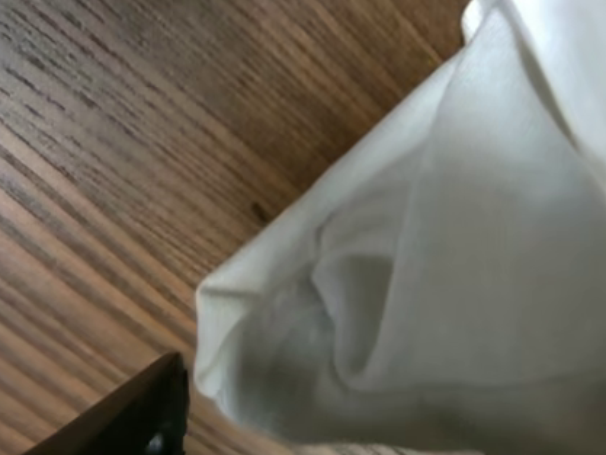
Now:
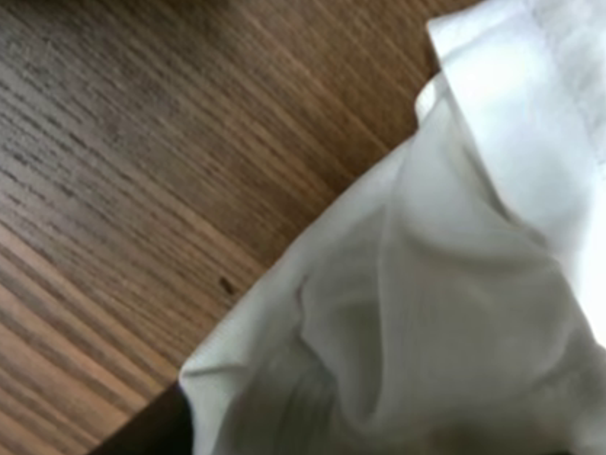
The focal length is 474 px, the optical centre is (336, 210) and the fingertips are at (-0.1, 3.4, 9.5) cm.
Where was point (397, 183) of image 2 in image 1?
[443, 102]
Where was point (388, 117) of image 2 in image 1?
[443, 21]
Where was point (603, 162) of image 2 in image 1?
out of view
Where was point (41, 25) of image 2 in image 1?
out of view
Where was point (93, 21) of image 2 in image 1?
out of view
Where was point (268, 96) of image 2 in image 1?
out of view
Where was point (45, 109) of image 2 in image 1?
[63, 5]
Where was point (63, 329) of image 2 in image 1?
[85, 255]
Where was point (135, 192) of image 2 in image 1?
[162, 104]
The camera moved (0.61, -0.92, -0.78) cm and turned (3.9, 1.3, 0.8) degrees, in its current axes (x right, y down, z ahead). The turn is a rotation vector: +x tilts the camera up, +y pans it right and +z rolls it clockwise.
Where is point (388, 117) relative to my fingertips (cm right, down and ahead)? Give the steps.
Match in image 1: (443, 21)
Lens distortion: small
With the camera's turn undone = (443, 21) rotated by (-3.9, -1.3, -0.8) degrees = (427, 57)
Parallax in y = 57 − 117 = -60 px
Pixels from centre = 57 − 210 = -153 px
Depth = (focal length × move down − pixels from centre × move ahead) / parallax = (474 × (-0.92) − (-153) × (-0.78)) / (-60) = (-436.08 − 119.34) / (-60) = -555.42 / (-60) = 9.3 cm
Right of the camera = (x − centre x) × depth / focal length = (388 − 336) × 9.3 / 474 = 1.0 cm
Down from the camera = (y − centre y) × depth / focal length = (117 − 210) × 9.3 / 474 = -1.8 cm
Offset = (right, down, depth) − fingertips = (1.0, -1.8, 9.3) − (-0.1, 3.4, 9.5) = (1.1, -5.2, -0.2) cm
Between the fingers? no
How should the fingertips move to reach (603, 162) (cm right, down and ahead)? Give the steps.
Match in image 1: out of view, so can't triangulate
Estimated depth ≈ 8.8 cm
Right of the camera = (x − centre x) × depth / focal length = (603 − 336) × 8.8 / 474 = 5.0 cm
Down from the camera = (y − centre y) × depth / focal length = (162 − 210) × 8.8 / 474 = -0.9 cm
Offset = (right, down, depth) − fingertips = (5.0, -0.9, 8.8) − (-0.1, 3.4, 9.5) = (5.1, -4.3, -0.7) cm
Between the fingers? no
